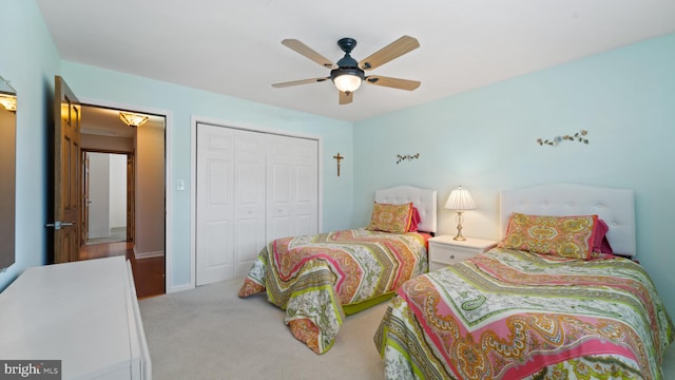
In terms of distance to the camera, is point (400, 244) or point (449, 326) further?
point (400, 244)

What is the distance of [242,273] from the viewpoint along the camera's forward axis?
3.97 m

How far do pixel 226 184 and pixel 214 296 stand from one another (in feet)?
4.51

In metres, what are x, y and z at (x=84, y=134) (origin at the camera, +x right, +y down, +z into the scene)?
(-5.04, -1.11, 5.86)

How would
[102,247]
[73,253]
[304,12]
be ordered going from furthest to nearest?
[102,247] > [73,253] > [304,12]

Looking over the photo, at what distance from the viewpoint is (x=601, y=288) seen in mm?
1650

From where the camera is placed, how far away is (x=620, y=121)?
2.56m

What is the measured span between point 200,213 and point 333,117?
8.23 feet

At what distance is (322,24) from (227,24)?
0.71 metres

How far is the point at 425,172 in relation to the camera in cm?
405

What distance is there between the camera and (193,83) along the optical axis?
3.39 m

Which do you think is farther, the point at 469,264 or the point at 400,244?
the point at 400,244

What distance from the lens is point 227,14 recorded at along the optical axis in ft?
6.73

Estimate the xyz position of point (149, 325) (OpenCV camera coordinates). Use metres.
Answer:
(-1.67, 1.20, 2.60)

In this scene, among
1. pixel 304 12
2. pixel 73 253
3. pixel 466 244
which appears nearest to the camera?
pixel 304 12

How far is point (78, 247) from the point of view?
255 cm

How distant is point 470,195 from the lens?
11.5 feet

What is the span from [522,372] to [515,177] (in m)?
2.40

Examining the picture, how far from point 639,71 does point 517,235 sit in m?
1.70

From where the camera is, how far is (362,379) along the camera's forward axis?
1.88m

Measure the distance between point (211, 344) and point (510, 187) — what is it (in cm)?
328

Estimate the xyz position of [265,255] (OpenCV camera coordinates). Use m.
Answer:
(-0.79, 0.72, 3.21)
